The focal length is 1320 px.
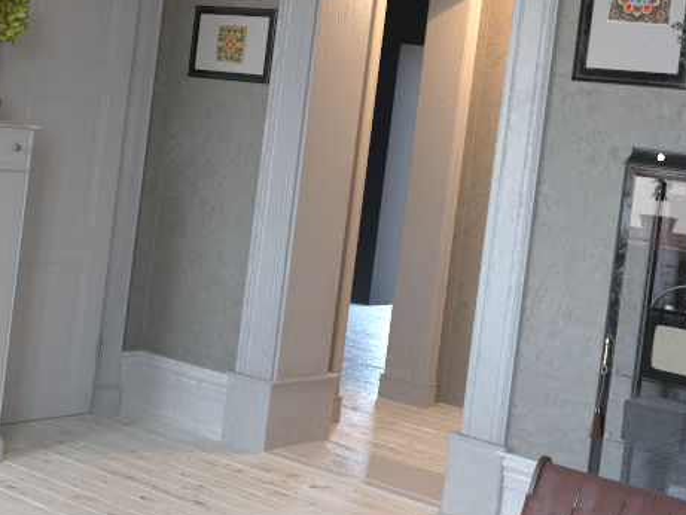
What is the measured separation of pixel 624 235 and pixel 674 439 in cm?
63

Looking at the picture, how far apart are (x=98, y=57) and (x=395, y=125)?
5619 millimetres

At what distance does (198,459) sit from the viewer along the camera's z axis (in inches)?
216

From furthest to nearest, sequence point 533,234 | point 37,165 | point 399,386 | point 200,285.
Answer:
point 399,386, point 200,285, point 37,165, point 533,234

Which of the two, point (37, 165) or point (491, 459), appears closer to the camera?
point (491, 459)

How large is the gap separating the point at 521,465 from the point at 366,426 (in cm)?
162

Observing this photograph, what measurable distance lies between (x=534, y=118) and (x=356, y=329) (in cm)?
491

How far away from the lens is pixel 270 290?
5.72m

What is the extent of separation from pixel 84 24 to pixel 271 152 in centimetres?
98

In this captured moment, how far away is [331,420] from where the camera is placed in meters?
6.08

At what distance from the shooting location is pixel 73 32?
5535 millimetres

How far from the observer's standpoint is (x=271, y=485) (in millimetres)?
5223

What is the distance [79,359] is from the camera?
5.88 meters

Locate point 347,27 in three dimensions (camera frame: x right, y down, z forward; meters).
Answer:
(0.02, -1.01, 5.75)

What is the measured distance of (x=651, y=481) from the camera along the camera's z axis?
13.3 feet

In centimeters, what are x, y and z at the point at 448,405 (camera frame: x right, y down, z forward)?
(57, 80, 730)

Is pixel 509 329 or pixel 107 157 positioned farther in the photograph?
pixel 107 157

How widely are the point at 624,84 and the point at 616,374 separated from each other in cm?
118

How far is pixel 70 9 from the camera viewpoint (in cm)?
550

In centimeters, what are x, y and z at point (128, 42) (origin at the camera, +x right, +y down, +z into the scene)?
(-96, -96, 581)

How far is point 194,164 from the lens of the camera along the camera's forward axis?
237 inches

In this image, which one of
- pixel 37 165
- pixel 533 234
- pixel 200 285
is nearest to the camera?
pixel 533 234

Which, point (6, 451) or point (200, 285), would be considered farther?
point (200, 285)
